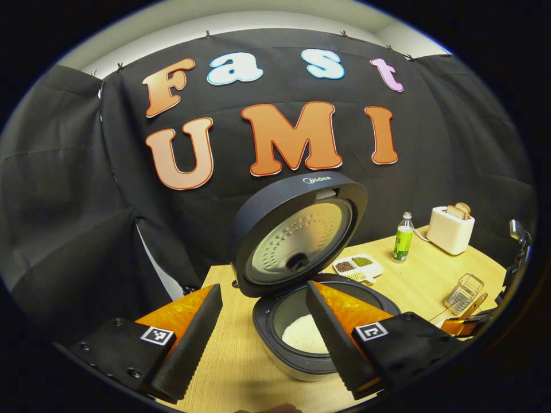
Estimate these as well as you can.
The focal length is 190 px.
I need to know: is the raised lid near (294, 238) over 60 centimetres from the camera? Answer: no
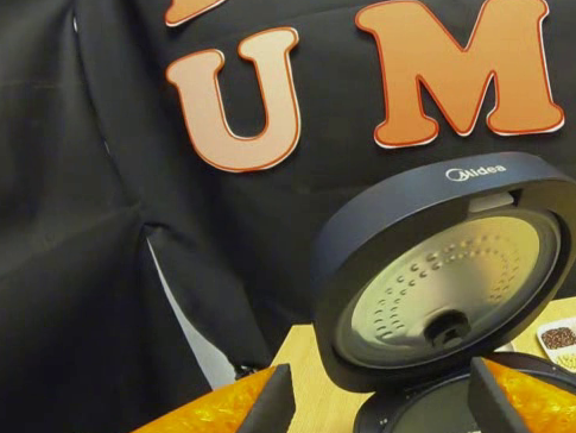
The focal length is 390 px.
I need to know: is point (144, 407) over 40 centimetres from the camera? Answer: yes
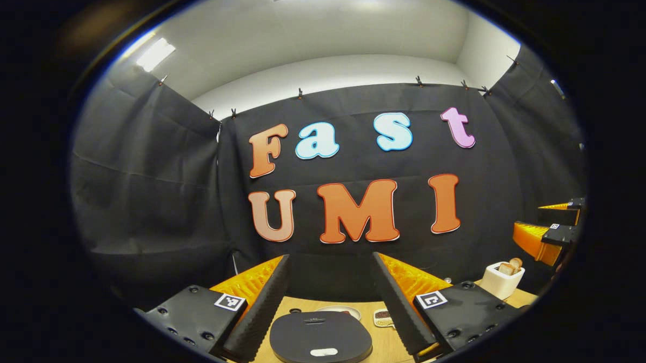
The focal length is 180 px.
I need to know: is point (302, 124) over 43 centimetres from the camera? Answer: yes
